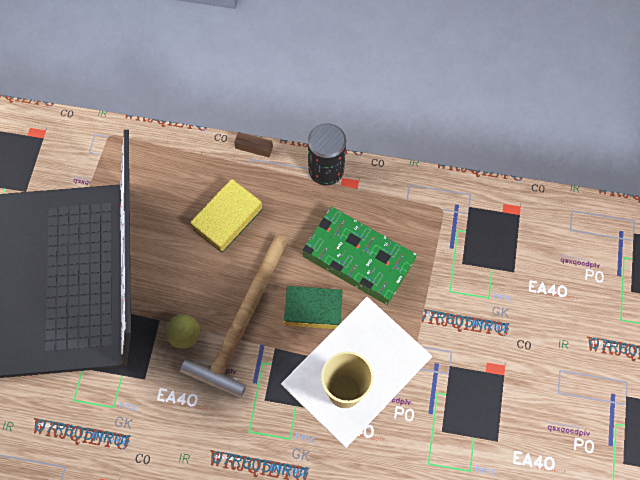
Quick one: depth of the cup at (347, 378) in centimetres? A rough figure will do. Answer: 115 centimeters
Quick one: depth of the can at (326, 154) in centimetres? A rough figure will do. Answer: 144 centimeters
Quick one: depth of the ball at (182, 331) in centimetres? A rough figure will do. Answer: 139 centimeters
